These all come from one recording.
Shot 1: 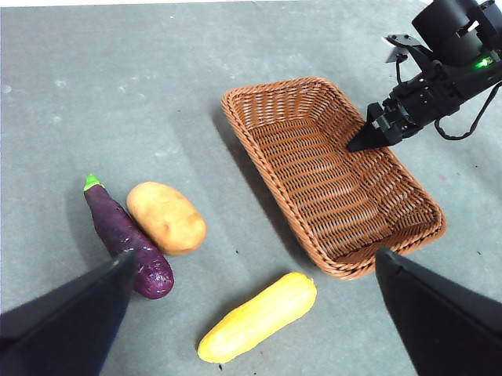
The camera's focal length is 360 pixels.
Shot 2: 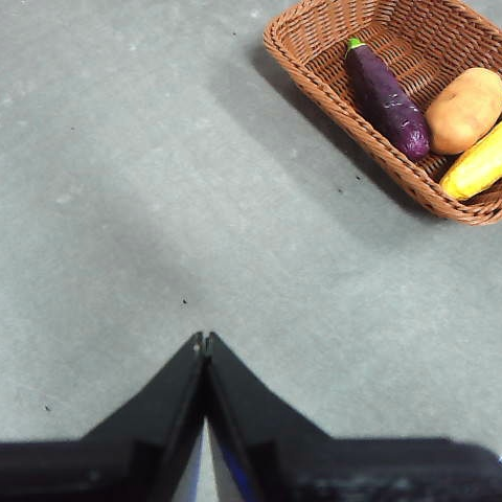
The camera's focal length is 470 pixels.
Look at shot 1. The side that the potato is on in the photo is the left.
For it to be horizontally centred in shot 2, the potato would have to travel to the left.
